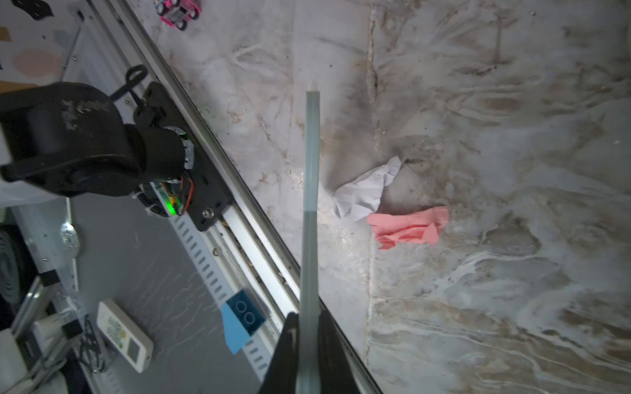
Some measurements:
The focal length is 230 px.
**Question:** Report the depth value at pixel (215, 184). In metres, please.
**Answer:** Roughly 0.288 metres

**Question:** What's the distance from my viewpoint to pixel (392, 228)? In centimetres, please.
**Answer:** Roughly 22.6 centimetres

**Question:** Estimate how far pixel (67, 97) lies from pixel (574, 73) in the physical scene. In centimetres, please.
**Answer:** Roughly 38.7 centimetres

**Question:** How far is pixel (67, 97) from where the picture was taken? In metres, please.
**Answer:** Roughly 0.181 metres

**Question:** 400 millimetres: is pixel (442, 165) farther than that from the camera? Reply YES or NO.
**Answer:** NO

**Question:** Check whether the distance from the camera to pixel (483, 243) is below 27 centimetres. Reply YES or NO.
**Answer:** YES

